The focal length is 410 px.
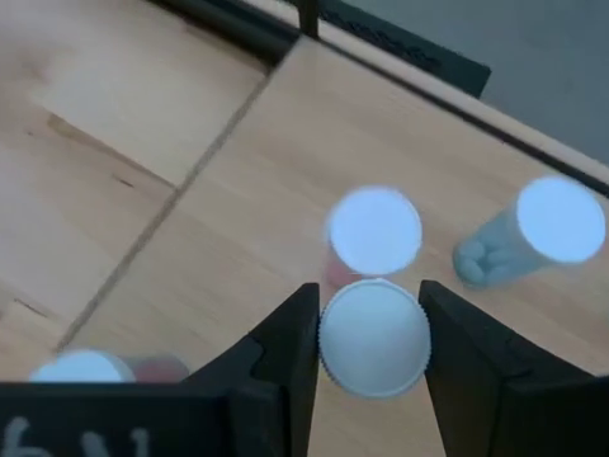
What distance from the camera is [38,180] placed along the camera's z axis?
0.239m

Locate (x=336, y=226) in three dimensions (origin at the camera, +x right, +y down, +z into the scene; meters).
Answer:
(0.009, -0.001, 0.115)

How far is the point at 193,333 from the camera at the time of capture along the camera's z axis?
0.549 feet

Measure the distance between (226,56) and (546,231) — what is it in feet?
0.714

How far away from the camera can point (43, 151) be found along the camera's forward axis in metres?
0.245

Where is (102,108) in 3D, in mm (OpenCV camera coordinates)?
(-120, -72, 252)

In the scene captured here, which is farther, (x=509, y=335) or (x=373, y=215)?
(x=373, y=215)

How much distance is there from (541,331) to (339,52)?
16.0 centimetres

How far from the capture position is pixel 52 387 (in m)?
0.037

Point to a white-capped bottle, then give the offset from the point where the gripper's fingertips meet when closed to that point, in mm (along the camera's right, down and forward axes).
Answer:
[372, 339], offset (-1, 5, -17)

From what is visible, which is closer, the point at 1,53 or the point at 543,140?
the point at 543,140

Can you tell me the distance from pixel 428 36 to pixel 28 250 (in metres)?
1.328

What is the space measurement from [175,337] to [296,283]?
53mm

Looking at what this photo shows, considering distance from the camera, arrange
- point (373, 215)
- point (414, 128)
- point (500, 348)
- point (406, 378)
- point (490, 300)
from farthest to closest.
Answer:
1. point (414, 128)
2. point (490, 300)
3. point (373, 215)
4. point (406, 378)
5. point (500, 348)

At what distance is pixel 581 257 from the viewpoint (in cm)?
10.9

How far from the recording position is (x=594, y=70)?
1.218 meters

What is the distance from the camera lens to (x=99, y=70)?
0.853 ft

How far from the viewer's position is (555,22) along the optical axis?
4.187ft
